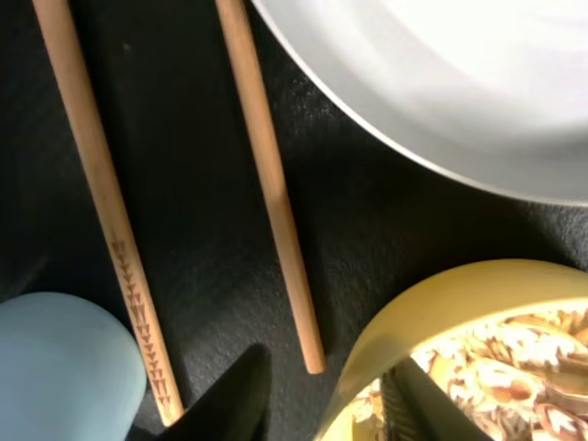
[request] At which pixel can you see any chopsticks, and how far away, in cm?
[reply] <266, 184>, 11.6 cm
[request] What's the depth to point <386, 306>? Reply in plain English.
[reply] It's roughly 12.1 cm from the lens.
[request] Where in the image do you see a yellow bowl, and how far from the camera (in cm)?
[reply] <450, 288>, 10.2 cm
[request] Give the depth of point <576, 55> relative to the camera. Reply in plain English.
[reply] It's roughly 9.6 cm from the lens.
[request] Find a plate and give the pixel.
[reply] <511, 85>
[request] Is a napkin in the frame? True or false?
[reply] False
